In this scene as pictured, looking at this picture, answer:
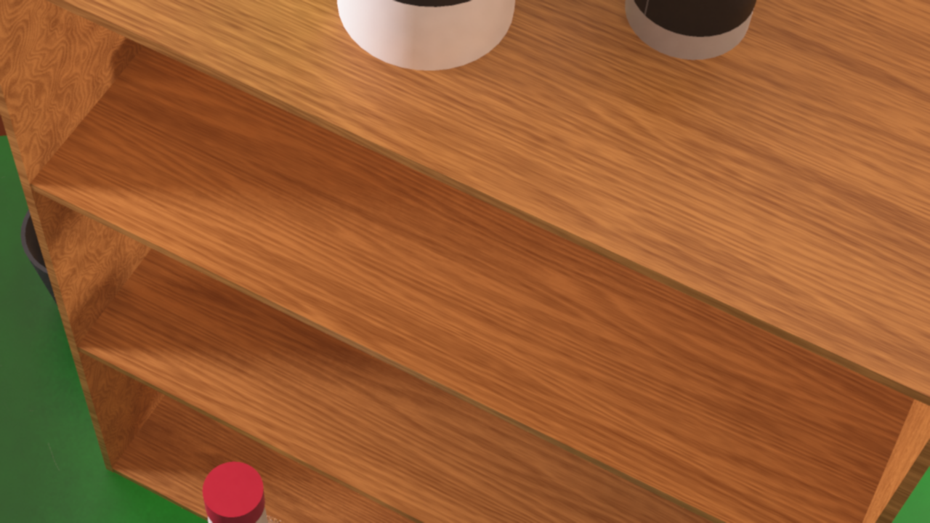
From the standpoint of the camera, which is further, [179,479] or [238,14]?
[179,479]

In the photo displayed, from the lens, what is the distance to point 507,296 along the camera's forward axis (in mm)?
838

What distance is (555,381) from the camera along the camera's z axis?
81.4 centimetres

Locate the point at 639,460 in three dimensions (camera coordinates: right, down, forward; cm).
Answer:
(8.3, 9.5, 79.3)

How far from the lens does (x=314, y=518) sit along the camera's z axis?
1136mm

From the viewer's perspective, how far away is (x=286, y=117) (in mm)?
891

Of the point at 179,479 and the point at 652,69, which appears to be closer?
the point at 652,69

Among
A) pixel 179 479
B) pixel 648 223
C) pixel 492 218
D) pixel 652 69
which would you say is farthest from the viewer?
pixel 179 479

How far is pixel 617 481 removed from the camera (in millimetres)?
975

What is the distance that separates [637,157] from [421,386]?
358 millimetres

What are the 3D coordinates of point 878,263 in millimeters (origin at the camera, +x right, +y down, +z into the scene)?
(163, 1, 656)

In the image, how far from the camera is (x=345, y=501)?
45.03 inches

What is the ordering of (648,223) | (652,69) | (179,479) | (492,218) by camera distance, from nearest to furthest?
(648,223), (652,69), (492,218), (179,479)

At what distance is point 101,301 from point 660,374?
1.212 feet

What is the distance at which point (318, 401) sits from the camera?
993mm

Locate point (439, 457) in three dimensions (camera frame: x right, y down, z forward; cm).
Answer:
(-1.5, 11.5, 97.7)

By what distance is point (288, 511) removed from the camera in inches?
44.78

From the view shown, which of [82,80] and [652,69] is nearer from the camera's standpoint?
[652,69]

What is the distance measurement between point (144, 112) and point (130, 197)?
0.182ft

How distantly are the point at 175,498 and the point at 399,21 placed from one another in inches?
22.07

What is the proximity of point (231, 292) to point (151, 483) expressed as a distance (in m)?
0.189

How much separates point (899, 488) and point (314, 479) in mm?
550

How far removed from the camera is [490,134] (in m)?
0.679
